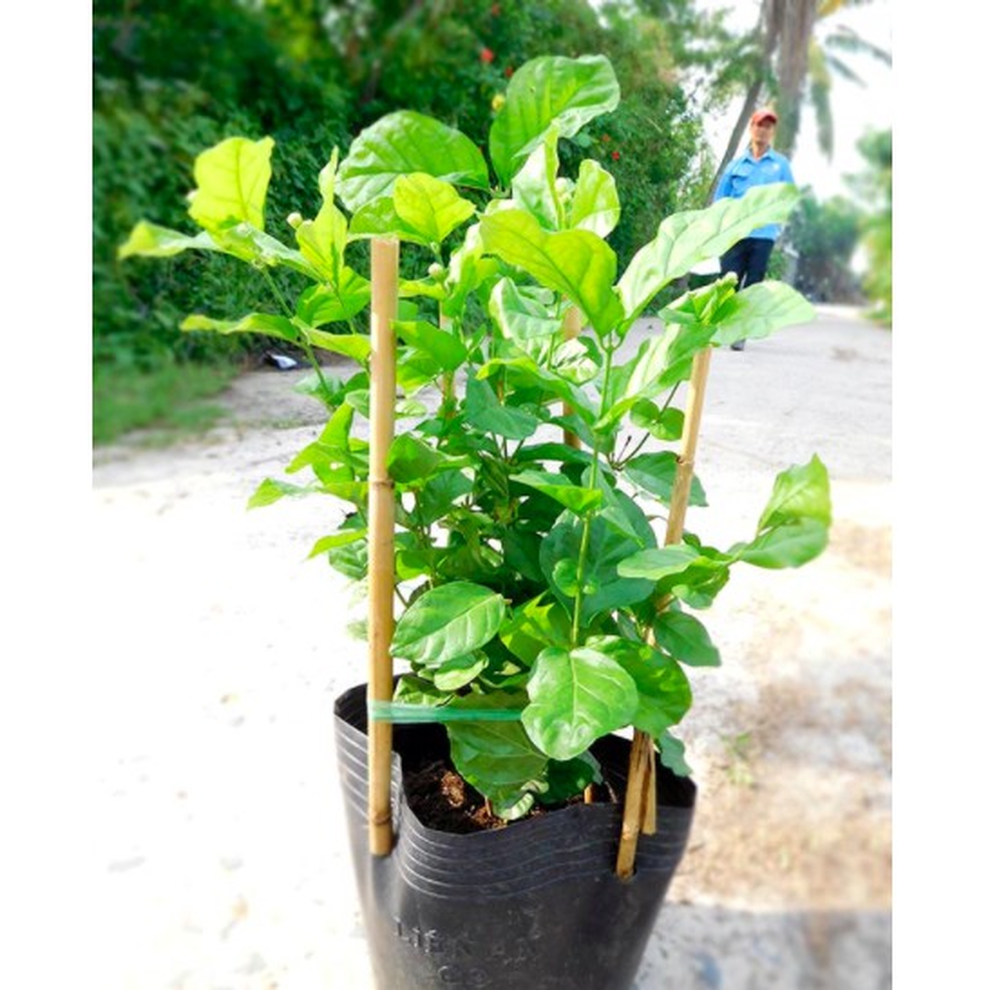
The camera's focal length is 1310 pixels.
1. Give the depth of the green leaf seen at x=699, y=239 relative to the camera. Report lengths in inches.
31.7
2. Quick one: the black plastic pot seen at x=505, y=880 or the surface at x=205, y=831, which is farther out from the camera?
surface at x=205, y=831
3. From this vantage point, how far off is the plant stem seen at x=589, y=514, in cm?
85.7
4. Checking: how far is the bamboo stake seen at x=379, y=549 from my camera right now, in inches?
35.4
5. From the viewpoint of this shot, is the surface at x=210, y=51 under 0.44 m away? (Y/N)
N
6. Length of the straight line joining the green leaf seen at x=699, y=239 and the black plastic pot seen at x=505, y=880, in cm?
45.9
